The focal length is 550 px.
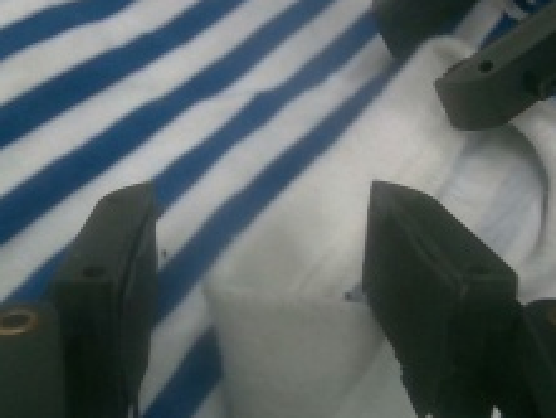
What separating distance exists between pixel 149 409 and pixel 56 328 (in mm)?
54

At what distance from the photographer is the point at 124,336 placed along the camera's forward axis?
0.231 feet

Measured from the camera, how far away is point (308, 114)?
163mm

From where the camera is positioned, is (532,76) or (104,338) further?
(532,76)

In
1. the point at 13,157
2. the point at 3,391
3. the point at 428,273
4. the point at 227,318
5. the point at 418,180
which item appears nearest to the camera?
the point at 3,391

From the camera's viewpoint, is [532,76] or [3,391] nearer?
[3,391]

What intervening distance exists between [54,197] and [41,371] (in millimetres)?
75

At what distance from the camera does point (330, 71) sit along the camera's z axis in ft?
0.577

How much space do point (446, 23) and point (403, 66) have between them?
0.025m

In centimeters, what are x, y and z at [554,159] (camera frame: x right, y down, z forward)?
(6.8, -1.2, 14.3)

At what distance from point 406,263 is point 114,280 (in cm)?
4.2

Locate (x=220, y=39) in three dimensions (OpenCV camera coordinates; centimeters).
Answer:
(-1.8, -5.3, 16.9)

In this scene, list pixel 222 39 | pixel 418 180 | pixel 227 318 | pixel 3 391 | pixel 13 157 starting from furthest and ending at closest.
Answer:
pixel 222 39, pixel 418 180, pixel 13 157, pixel 227 318, pixel 3 391

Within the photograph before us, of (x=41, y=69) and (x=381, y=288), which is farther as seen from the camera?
(x=41, y=69)

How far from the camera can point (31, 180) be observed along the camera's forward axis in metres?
0.124

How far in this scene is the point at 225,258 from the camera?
0.377ft

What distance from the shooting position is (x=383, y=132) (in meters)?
0.163

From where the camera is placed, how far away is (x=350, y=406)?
0.319 ft

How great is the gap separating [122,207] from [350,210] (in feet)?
0.209

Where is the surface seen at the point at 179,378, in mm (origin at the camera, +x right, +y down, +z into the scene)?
(-19, 32, 103)

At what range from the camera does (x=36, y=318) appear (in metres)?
0.066

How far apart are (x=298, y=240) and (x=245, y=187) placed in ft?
0.069

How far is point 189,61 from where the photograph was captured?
160mm
